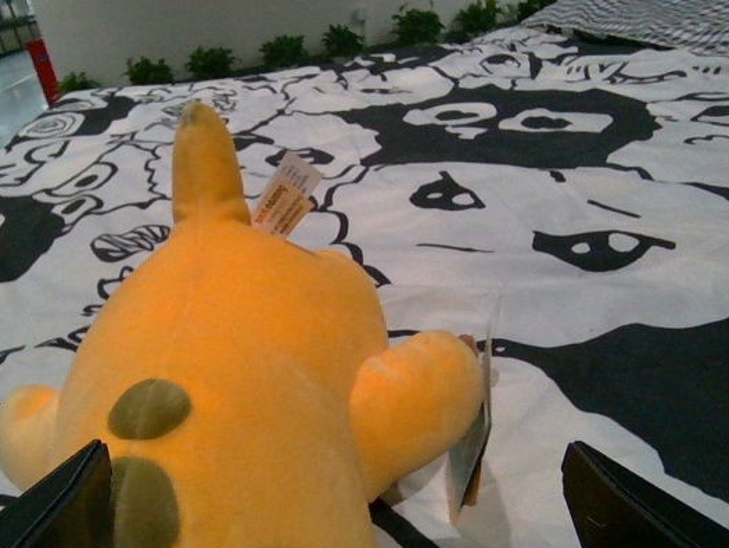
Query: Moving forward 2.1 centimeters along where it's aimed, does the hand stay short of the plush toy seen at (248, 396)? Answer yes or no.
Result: yes
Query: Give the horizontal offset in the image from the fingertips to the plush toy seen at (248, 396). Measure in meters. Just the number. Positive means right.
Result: -0.018
